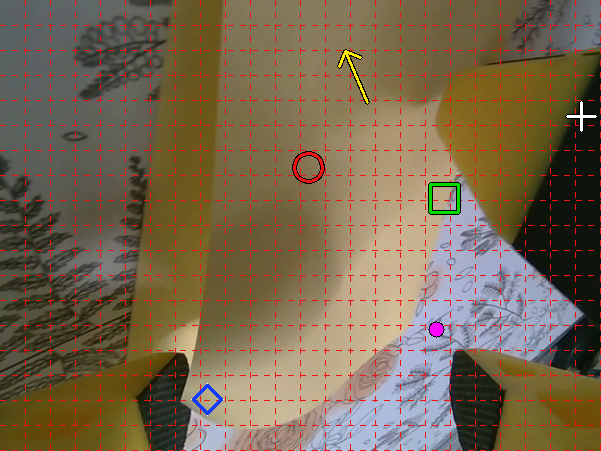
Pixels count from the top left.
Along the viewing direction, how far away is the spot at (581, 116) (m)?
0.069
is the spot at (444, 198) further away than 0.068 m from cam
Yes.
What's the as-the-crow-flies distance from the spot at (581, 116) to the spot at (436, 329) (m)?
0.132
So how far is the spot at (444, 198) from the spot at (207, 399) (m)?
0.092
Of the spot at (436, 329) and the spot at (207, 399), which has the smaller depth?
spot at (207, 399)
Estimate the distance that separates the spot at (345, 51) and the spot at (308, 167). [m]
0.026
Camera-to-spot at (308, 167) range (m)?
0.098
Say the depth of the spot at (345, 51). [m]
0.089
